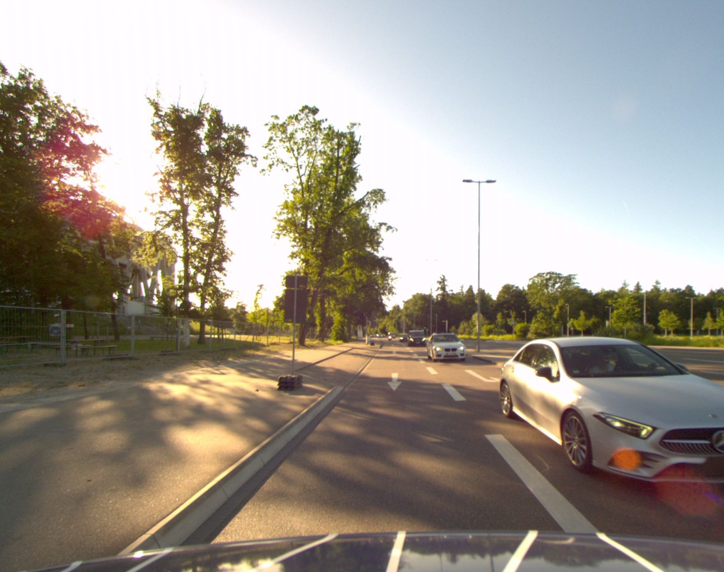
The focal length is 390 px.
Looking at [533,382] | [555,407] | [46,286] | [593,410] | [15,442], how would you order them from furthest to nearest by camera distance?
[46,286] > [15,442] > [533,382] > [555,407] > [593,410]

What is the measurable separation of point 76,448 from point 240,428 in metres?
2.07

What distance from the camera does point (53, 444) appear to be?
18.3ft

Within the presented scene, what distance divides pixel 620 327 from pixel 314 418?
1810 inches

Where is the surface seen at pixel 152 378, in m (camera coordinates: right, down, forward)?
(-6.37, 2.94, 12.51)

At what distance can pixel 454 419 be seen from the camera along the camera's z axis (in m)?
7.10

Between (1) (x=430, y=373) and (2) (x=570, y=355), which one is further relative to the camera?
(1) (x=430, y=373)

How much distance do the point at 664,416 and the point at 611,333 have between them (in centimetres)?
4662

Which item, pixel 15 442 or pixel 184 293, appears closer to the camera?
pixel 15 442

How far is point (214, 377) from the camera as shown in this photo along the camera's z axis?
527 inches

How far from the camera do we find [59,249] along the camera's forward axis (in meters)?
31.4

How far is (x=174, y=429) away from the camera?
6.38 metres

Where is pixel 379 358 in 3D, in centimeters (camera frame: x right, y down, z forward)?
(126, 480, 2490)

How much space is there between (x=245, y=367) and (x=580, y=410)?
14691 millimetres

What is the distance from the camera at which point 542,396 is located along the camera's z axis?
4.75 metres

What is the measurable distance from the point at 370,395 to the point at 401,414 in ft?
9.41

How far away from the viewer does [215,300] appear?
33338 mm

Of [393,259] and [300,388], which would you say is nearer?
[300,388]

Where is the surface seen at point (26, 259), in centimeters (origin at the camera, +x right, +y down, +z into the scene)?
(-2013, -135, 2644)

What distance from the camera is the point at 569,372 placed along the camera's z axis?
6102 millimetres

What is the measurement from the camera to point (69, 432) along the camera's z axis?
623 cm

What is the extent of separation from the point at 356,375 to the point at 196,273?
23.3 meters

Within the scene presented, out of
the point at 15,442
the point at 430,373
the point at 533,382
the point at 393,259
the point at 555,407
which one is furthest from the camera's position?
the point at 393,259
